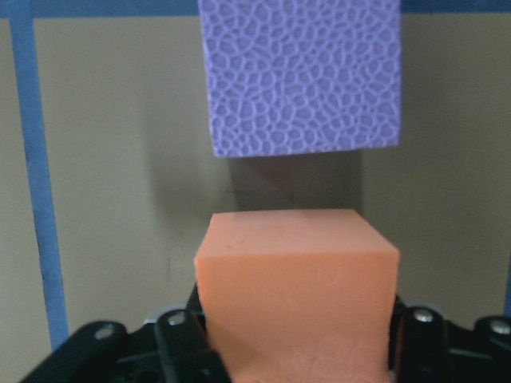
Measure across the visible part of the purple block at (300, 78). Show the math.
Actual size ≈ 5.8 cm
Edge pixels: (206, 78), (401, 78)
Size in the image = 401 - 206 = 195 px
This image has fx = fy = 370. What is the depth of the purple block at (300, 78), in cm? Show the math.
Depth = focal length · actual size / size in the image = 370 · 5.8 / 195 = 11.0 cm
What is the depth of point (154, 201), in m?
0.182
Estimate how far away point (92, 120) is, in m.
0.174
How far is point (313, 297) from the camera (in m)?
0.119
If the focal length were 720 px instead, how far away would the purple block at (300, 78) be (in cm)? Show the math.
Depth = focal length · actual size / size in the image = 720 · 5.8 / 195 = 21.4 cm
